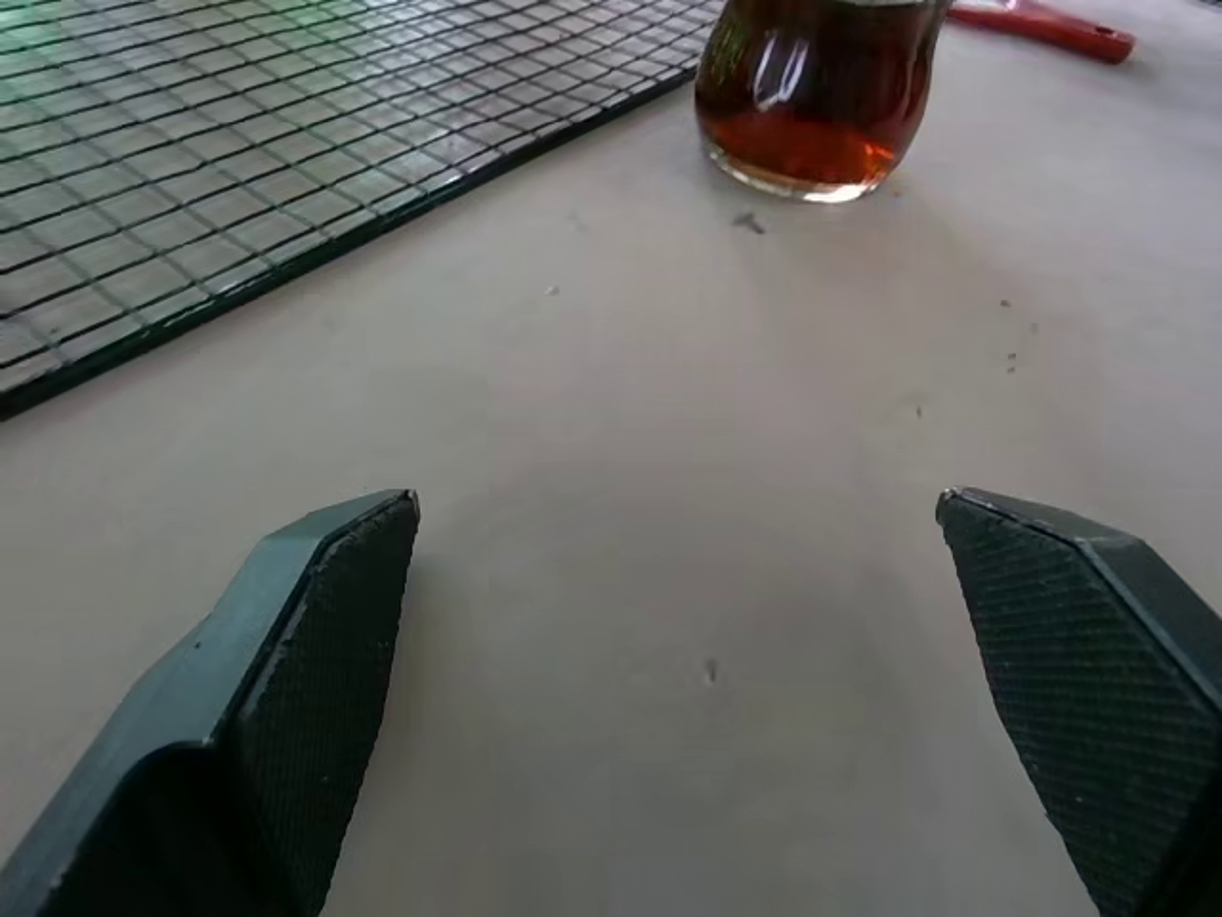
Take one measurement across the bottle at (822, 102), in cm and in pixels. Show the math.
Real size ~ 5.6 cm
Opposite edges: (695, 102), (927, 102)
Size in pixels = 927 - 695 = 232 px
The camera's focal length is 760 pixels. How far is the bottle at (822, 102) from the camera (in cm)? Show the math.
Depth = focal length * real size / size in pixels = 760 * 5.6 / 232 = 18.3 cm
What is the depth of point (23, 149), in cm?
15.0
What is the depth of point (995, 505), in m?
0.090
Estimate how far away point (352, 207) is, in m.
0.152
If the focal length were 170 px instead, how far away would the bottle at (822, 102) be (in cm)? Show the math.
Depth = focal length * real size / size in pixels = 170 * 5.6 / 232 = 4.1 cm
